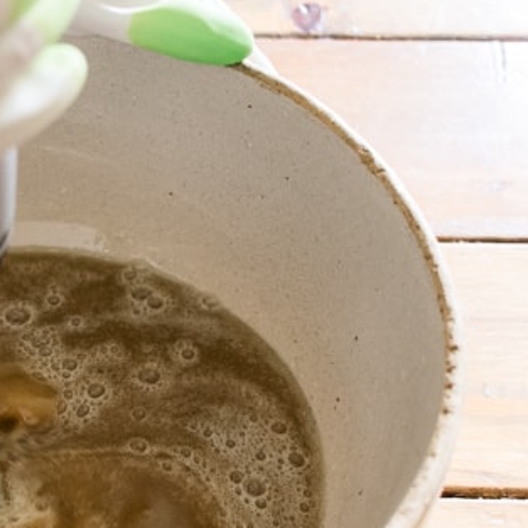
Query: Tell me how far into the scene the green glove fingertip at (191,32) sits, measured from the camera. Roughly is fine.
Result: 31 in
